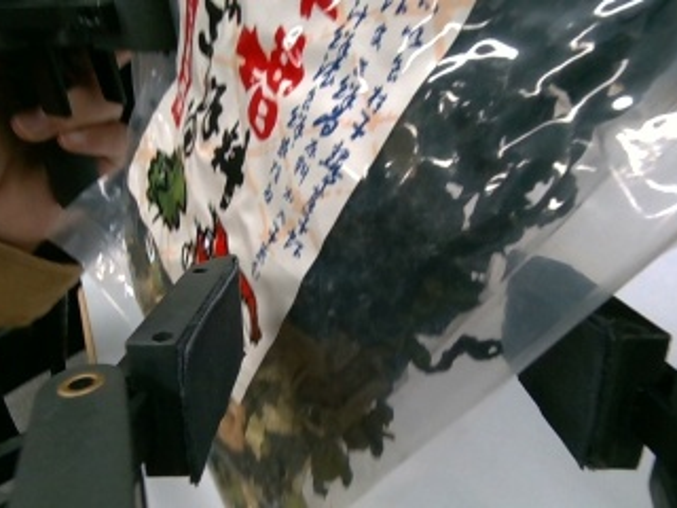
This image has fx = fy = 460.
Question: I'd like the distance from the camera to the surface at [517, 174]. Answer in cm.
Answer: ~8.7 cm

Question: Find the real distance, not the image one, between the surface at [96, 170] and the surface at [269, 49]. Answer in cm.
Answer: ~17.0 cm

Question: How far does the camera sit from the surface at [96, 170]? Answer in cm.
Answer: ~24.5 cm

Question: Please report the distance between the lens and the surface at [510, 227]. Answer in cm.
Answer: ~9.0 cm

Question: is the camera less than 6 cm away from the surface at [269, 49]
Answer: no

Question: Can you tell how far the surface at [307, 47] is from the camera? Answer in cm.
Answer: ~11.1 cm

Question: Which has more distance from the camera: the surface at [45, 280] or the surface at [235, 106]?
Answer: the surface at [45, 280]

